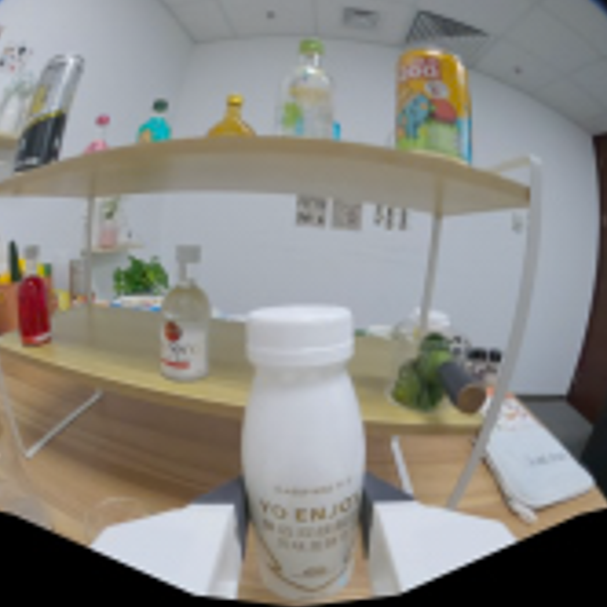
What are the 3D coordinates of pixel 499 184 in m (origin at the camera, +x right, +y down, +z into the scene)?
(0.121, -0.076, 0.161)

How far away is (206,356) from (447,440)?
1.319 ft

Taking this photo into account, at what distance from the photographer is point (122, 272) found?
1324 millimetres

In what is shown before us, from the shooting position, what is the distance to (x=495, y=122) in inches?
68.59

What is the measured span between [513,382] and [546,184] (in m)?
1.616

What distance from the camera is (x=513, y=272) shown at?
6.419 ft

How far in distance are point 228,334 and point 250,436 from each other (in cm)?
25.7

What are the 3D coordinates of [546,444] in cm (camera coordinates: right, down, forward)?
(40.6, 22.5, 37.0)

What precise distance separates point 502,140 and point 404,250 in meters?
1.214

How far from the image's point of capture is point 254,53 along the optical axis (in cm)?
175.1

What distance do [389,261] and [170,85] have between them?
76.11 inches

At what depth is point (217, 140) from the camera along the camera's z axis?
16.7 centimetres

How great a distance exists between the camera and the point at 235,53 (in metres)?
1.754

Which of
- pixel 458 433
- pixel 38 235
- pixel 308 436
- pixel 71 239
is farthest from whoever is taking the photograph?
pixel 71 239

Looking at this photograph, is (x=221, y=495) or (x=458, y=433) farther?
(x=458, y=433)

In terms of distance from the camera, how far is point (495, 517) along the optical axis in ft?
0.853

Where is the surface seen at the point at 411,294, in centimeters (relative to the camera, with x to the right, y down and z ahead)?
(71.3, -6.6, 203.5)

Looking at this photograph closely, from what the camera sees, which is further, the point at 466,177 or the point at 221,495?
the point at 466,177

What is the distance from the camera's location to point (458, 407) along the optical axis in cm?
15.5

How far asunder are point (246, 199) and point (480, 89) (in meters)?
1.978

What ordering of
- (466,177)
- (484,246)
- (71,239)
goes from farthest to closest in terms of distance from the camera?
(484,246) > (71,239) > (466,177)

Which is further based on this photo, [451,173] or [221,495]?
[451,173]

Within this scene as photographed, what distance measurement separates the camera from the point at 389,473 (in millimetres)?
356
